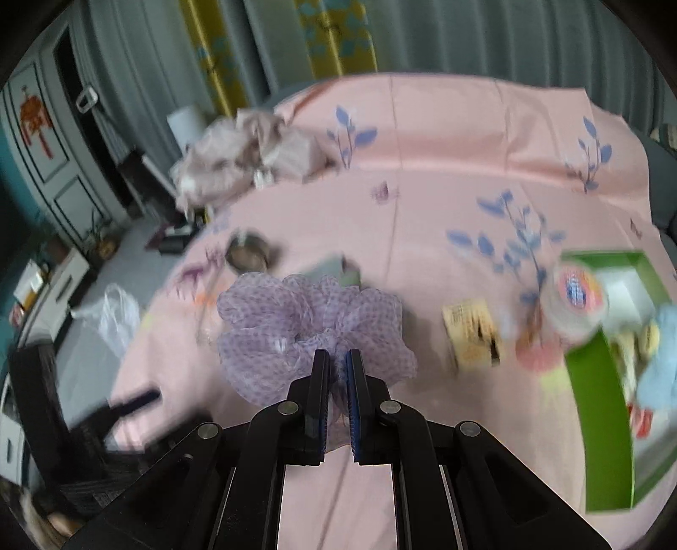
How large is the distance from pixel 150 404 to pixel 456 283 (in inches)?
14.02

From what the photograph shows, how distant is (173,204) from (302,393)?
4.603 feet

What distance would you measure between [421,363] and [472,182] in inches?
14.75

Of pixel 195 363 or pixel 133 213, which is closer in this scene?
pixel 195 363

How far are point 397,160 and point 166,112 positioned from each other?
1219 millimetres

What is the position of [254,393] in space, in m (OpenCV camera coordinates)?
(-0.042, 0.053, 0.122)

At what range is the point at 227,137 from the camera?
18.06 inches

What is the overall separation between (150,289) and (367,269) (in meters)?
1.278

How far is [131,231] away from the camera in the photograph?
5.521ft

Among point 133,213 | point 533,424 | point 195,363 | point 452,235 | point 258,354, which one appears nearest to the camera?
point 258,354

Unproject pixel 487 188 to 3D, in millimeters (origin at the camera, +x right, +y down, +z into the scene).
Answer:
(279, -188, 399)

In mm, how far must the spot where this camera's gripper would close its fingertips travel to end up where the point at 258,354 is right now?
41

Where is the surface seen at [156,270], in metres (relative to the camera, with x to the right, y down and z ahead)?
(-0.994, -0.106, 1.198)

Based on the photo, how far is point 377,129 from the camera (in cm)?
48.2

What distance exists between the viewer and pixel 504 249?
0.303 metres

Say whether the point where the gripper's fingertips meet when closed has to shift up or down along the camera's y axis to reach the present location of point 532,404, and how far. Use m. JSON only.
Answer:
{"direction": "down", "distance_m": 0.073}

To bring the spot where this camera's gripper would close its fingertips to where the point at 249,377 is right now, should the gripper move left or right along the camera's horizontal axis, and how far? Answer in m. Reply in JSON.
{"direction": "left", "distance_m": 0.046}

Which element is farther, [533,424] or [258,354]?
[533,424]

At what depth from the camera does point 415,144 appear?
0.476 metres

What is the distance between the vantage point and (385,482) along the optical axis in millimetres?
174

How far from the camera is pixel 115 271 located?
1.342m

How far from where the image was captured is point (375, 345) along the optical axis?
0.133 m

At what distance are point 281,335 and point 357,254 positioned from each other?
0.237 m

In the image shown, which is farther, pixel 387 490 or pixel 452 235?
pixel 452 235

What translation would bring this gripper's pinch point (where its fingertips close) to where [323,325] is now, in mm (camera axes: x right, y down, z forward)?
(-8, -17, 10)

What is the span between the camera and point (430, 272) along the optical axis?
307mm

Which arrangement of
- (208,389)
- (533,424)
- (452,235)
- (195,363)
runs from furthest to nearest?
(452,235)
(195,363)
(208,389)
(533,424)
